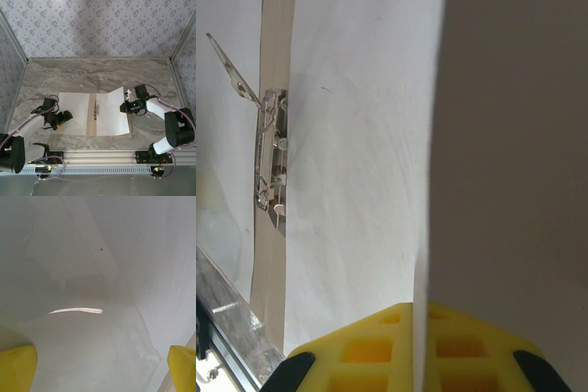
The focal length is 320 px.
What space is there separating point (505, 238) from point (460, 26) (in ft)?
0.277

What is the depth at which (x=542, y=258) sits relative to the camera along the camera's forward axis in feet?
0.361

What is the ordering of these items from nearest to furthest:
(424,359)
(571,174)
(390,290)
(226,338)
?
(424,359)
(571,174)
(390,290)
(226,338)

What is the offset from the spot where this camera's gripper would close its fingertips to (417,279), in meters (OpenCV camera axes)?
(0.006, 0.005, 0.060)

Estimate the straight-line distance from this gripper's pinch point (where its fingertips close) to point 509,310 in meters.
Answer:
0.049

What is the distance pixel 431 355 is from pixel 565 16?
107 millimetres

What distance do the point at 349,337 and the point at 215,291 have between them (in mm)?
363

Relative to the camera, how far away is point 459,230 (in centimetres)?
13.3

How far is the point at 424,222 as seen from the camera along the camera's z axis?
14.5 centimetres

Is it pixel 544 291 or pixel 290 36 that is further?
pixel 290 36

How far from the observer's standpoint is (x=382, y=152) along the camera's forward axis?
16.0cm

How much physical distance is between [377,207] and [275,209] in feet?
0.365

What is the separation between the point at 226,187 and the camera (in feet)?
1.006

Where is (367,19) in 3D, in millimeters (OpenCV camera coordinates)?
(-12, -86, 156)

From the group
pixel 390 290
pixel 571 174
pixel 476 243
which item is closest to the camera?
pixel 571 174

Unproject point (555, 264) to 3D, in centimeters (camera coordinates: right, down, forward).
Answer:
(5.7, 2.4, 10.7)

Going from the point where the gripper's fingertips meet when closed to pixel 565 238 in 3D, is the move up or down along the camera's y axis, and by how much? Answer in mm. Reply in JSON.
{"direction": "up", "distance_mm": 21}

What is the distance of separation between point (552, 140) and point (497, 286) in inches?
2.33

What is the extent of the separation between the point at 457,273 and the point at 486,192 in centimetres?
3.8

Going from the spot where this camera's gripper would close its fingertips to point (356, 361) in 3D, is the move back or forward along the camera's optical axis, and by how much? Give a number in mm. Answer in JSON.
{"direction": "back", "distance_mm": 22}

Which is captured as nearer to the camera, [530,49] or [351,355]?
[351,355]

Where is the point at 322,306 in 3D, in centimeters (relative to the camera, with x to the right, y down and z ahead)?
(-4.7, 7.5, 21.8)

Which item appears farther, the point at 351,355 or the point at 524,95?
the point at 524,95

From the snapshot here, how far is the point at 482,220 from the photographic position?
124 millimetres

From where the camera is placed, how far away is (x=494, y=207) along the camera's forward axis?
0.395ft

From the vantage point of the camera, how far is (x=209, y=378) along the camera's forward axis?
1.392 feet

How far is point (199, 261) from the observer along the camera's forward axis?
15.61 inches
